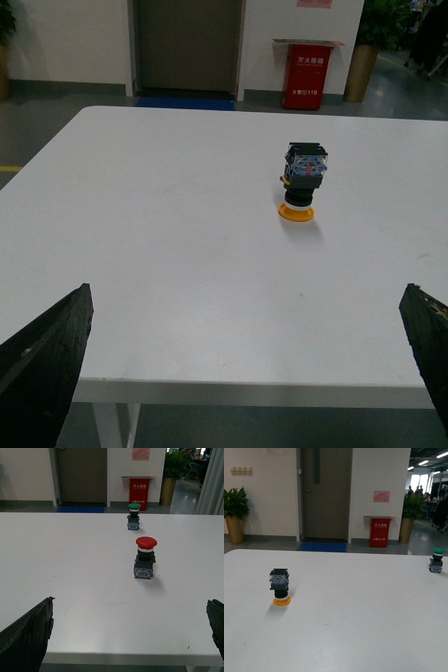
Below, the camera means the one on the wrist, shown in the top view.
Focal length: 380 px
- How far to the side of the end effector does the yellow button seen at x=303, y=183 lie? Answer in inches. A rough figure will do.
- 3 inches right
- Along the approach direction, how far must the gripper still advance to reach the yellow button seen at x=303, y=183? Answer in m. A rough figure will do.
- around 0.28 meters
